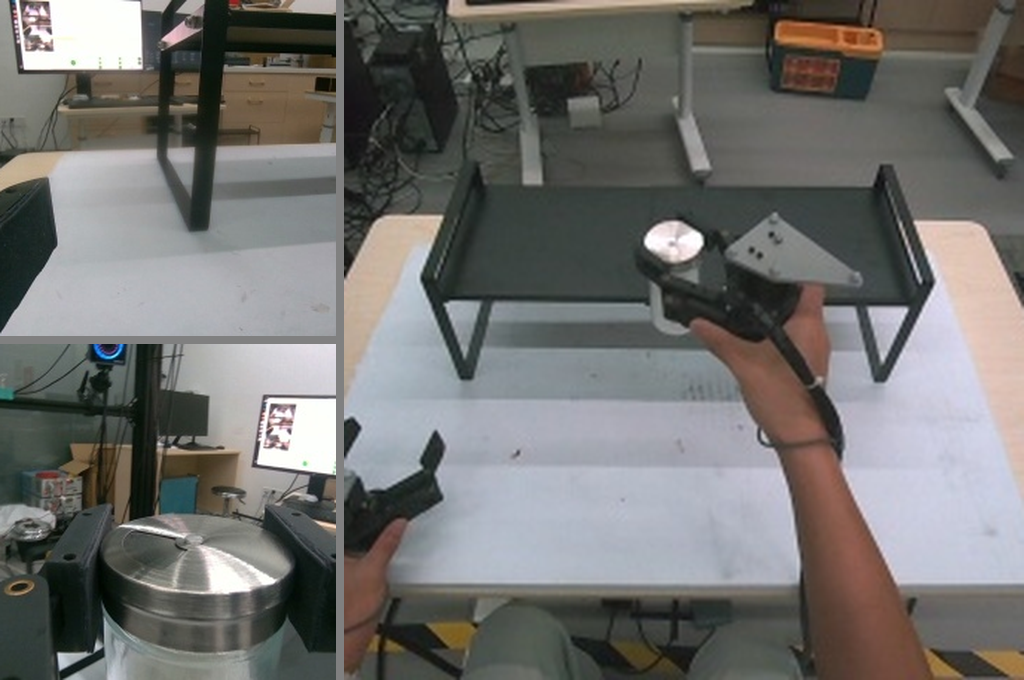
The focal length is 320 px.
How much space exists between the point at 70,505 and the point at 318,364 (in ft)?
9.374

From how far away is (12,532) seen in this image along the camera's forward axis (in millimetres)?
2400

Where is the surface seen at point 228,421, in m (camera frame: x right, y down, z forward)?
(0.684, -1.026, 3.716)

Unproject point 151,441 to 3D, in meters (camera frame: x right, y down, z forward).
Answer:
(-0.066, -0.268, 1.231)

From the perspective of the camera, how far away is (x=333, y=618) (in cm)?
7.9

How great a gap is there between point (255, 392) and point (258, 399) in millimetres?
98

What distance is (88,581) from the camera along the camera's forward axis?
76 millimetres

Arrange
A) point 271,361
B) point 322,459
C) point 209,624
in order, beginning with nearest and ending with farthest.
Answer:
1. point 209,624
2. point 322,459
3. point 271,361

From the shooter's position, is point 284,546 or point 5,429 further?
point 5,429

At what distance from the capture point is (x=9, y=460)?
345.3cm

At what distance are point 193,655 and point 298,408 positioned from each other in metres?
1.773

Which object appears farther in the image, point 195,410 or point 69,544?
point 195,410

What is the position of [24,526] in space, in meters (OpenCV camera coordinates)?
(-1.124, 0.111, 2.496)

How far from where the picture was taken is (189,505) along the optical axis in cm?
365.4

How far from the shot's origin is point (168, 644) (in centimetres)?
7.5

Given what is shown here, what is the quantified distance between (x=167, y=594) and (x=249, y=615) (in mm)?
20

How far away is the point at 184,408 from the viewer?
371.4cm

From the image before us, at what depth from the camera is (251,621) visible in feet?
0.248

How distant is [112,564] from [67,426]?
4.134m

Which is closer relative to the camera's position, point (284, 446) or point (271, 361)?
point (284, 446)

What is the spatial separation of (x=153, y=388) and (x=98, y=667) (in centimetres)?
95.2

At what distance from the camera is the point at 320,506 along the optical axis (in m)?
1.578

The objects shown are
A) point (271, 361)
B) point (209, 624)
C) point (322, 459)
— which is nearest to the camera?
point (209, 624)
